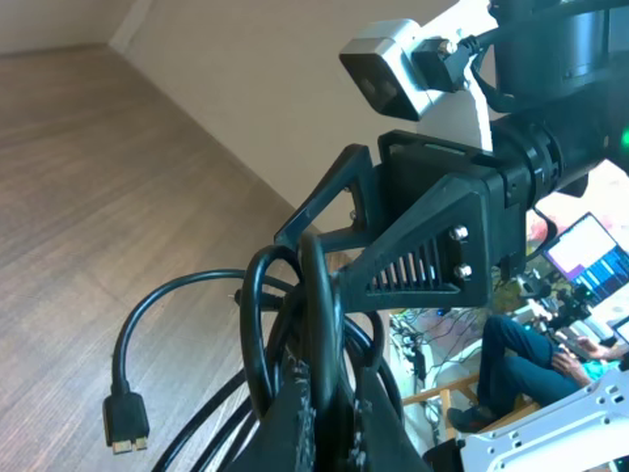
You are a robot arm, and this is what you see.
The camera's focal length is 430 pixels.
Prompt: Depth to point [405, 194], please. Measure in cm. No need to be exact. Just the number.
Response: 25

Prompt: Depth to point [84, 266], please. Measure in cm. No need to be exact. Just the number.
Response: 49

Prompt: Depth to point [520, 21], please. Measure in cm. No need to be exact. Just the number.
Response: 21

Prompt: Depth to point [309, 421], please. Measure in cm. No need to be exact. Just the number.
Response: 8

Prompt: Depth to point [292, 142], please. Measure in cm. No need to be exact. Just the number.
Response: 87

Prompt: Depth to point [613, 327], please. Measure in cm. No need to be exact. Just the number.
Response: 219

